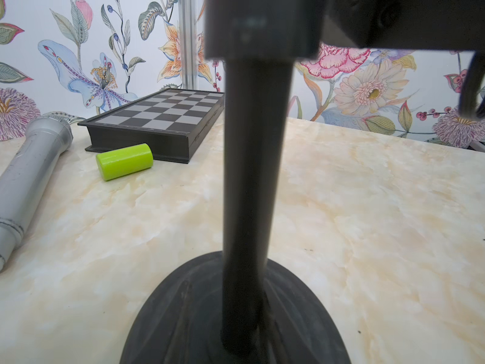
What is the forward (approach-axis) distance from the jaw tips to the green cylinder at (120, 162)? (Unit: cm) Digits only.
15.2
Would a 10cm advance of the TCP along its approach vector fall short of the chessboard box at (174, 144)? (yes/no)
Yes
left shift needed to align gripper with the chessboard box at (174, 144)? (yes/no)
Yes
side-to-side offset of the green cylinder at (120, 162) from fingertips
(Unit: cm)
11.9 left
